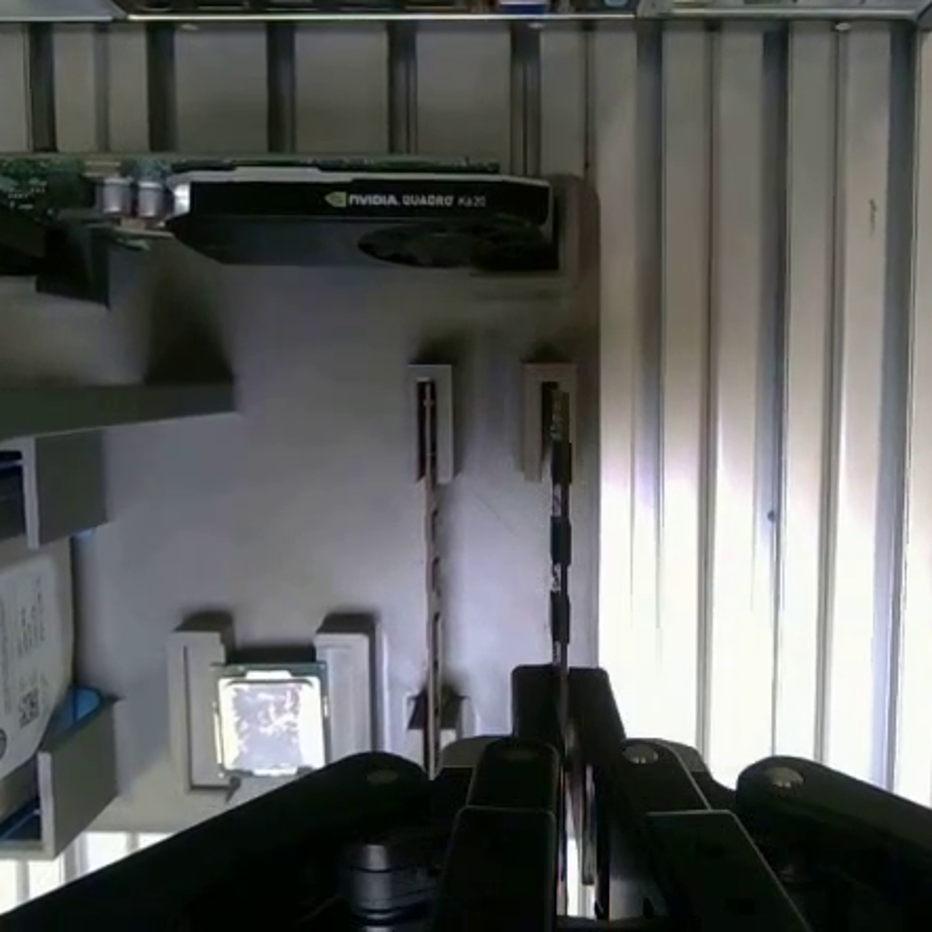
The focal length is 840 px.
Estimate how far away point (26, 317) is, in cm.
26.3
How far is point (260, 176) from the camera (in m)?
0.185
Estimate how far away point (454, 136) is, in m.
0.259
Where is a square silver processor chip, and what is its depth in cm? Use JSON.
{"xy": [270, 705], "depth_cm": 26.0}
